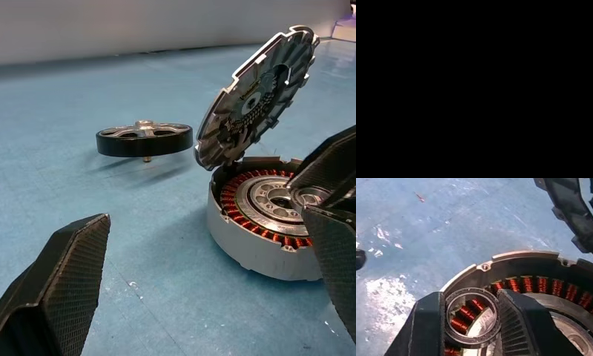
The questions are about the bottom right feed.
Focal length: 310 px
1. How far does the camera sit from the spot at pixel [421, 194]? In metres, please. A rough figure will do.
About 0.20m.
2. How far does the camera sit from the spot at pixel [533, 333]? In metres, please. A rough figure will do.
About 0.08m.
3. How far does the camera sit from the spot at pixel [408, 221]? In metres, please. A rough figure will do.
About 0.19m.
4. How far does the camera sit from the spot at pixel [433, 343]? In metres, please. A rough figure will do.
About 0.07m.
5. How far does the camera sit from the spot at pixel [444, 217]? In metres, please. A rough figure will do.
About 0.19m.
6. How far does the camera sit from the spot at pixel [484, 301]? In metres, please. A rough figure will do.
About 0.13m.
